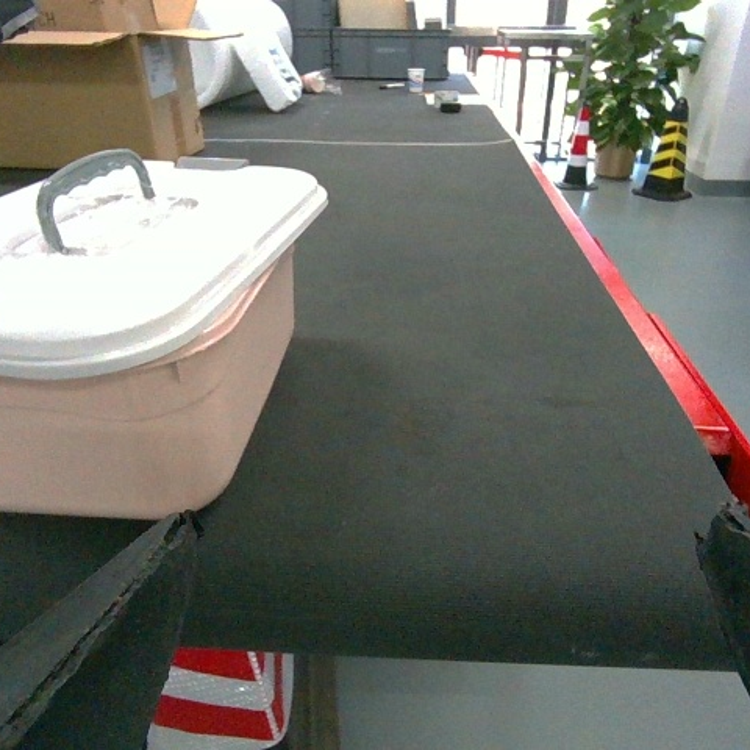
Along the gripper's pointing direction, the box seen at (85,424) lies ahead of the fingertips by 0.213 m.
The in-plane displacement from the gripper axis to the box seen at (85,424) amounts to 0.182 m to the left and 0.122 m down.
